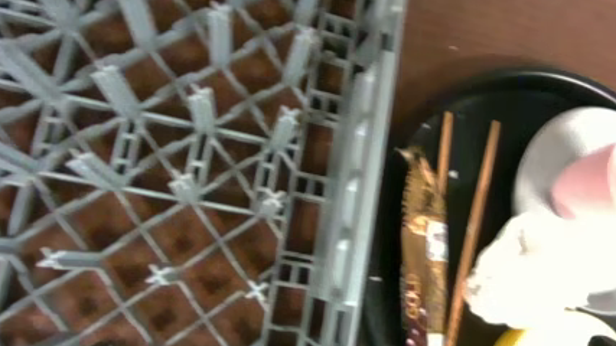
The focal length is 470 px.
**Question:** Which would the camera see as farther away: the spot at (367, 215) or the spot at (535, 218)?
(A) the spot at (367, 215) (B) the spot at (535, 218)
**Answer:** B

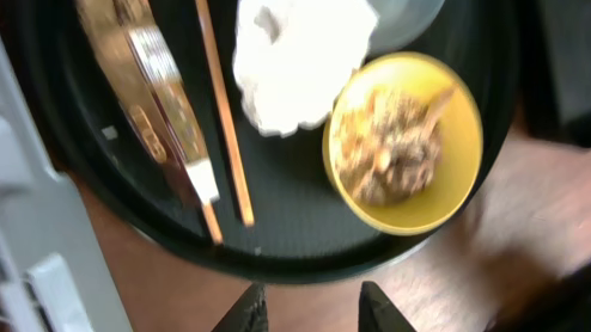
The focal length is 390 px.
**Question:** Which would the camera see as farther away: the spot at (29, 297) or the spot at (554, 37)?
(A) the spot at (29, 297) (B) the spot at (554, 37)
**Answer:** B

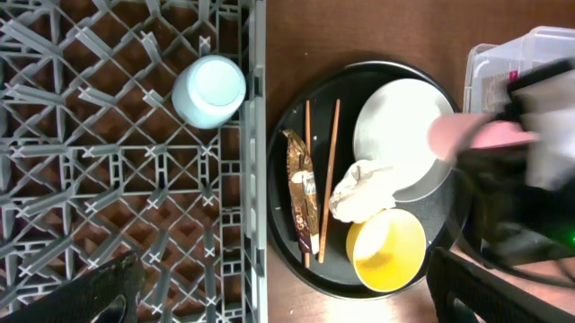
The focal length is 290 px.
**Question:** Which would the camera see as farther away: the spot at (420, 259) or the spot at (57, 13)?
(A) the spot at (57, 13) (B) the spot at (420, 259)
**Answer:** B

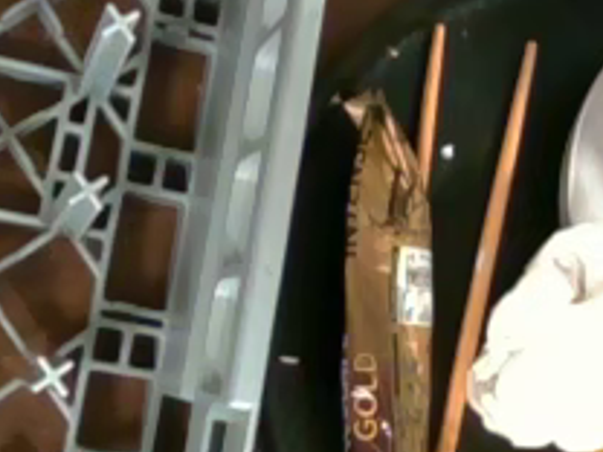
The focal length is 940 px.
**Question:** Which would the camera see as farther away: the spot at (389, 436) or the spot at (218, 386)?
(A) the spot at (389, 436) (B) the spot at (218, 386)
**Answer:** A

